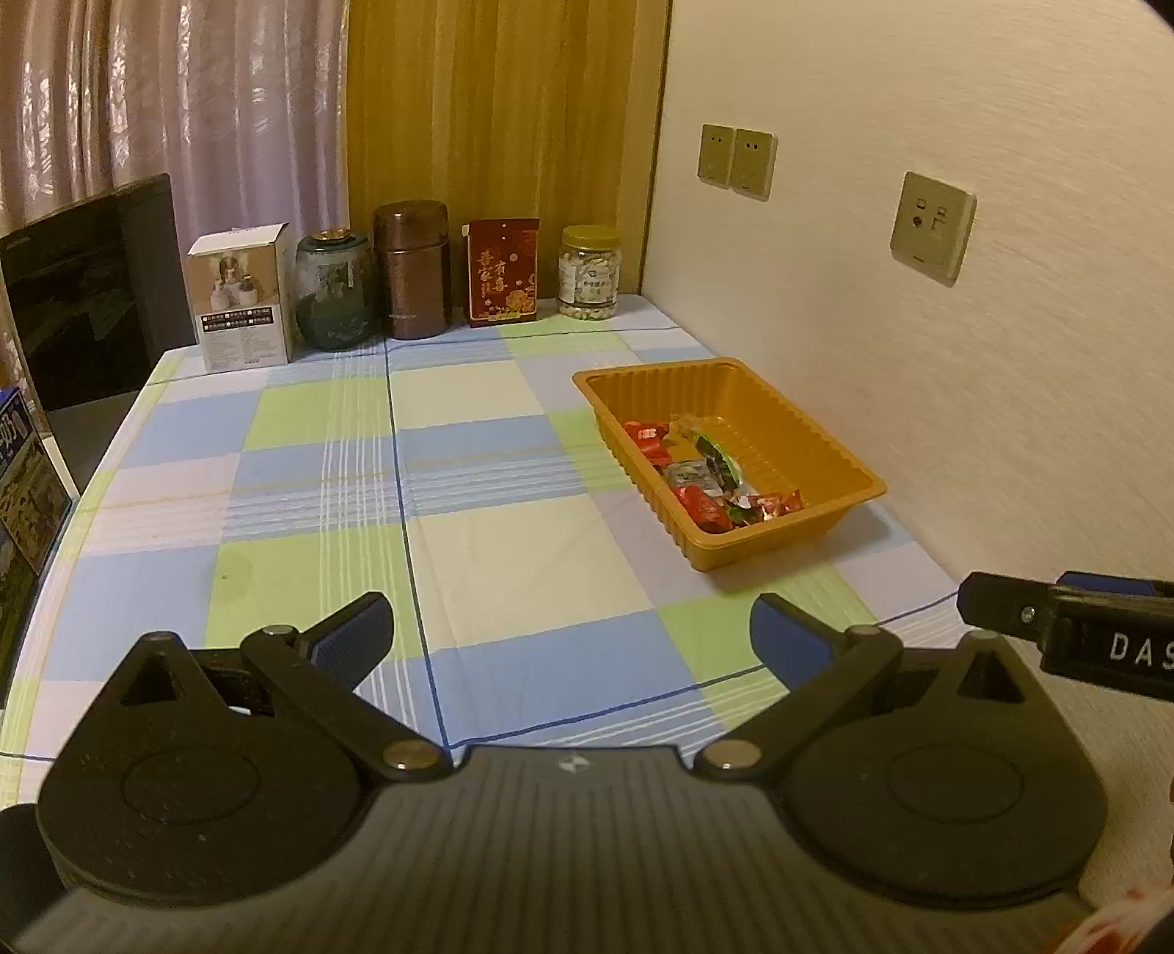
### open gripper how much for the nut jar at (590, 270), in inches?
around 3.8 in

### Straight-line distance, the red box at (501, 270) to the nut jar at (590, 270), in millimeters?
around 138 mm

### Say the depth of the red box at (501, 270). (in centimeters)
around 76.4 cm

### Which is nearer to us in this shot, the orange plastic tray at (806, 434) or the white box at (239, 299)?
the orange plastic tray

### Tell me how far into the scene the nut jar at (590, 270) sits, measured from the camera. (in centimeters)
around 80.6 cm

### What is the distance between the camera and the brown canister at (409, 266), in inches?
around 28.0 in

